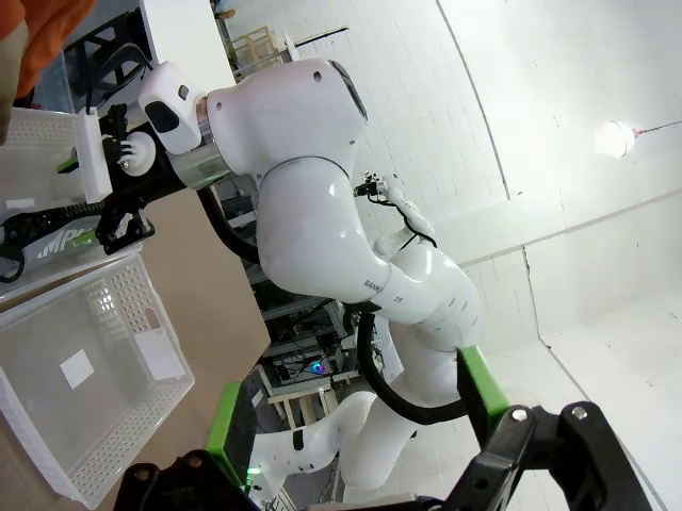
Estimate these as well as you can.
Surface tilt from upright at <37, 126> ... 8 degrees
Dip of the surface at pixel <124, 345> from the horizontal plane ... 1 degree
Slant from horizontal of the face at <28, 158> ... 2 degrees
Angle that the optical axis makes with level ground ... 11 degrees
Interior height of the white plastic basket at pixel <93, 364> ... 2.7 in
